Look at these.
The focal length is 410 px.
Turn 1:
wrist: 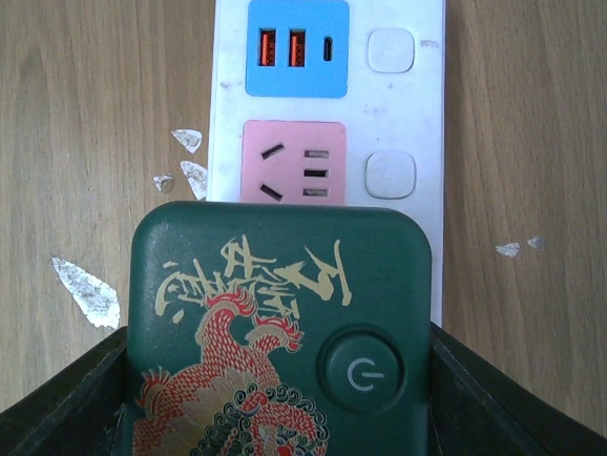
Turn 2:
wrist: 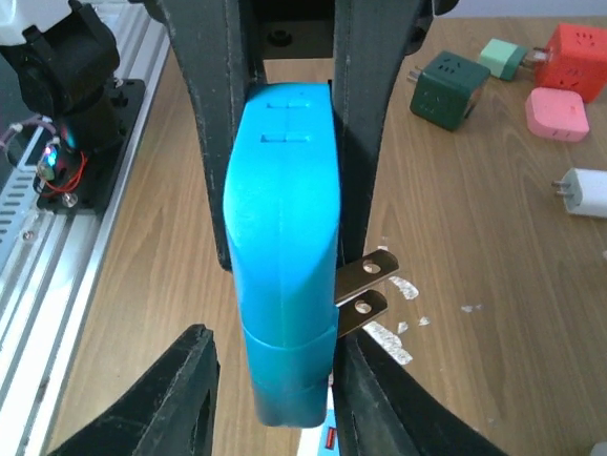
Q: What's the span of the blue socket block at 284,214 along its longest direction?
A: 7 centimetres
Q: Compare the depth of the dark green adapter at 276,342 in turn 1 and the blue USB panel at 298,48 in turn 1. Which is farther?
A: the blue USB panel
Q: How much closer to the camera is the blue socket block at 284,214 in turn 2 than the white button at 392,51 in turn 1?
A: 8 centimetres
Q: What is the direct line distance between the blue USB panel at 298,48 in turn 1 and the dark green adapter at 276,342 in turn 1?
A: 10 centimetres
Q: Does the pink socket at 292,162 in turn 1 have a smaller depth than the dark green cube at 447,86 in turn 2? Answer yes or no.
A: yes
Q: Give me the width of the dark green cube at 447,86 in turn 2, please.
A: 7 centimetres
